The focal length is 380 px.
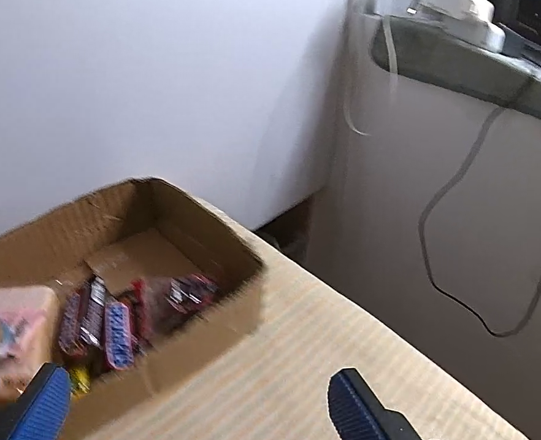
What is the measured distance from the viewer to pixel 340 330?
0.286 m

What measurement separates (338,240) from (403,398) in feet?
1.549

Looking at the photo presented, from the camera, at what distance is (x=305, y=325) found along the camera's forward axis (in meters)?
0.289

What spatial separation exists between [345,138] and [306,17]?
21.2 cm

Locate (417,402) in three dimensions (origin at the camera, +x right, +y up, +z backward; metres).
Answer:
(0.113, -0.125, -0.239)

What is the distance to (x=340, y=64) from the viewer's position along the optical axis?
1.782 feet

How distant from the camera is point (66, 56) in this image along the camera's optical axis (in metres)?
0.258

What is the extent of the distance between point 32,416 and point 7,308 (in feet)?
0.677

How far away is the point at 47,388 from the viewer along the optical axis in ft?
0.266

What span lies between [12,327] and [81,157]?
0.556 ft

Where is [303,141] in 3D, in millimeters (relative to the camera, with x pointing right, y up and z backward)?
(52, 118, -567)

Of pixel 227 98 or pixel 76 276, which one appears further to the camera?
pixel 227 98

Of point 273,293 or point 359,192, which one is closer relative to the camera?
point 273,293

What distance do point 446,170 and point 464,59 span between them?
15.6cm

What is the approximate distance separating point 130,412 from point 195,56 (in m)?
0.329

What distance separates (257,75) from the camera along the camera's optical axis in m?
0.437

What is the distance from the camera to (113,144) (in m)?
0.334

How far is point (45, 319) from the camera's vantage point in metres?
0.229

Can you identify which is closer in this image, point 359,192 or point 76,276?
point 76,276

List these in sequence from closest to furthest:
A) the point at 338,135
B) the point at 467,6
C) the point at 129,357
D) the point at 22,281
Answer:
the point at 129,357
the point at 22,281
the point at 467,6
the point at 338,135

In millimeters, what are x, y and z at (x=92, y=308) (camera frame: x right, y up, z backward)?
(-130, -64, -252)

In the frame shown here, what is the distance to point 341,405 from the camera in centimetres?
9.9

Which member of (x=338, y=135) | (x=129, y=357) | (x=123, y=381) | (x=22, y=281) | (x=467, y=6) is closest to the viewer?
(x=123, y=381)
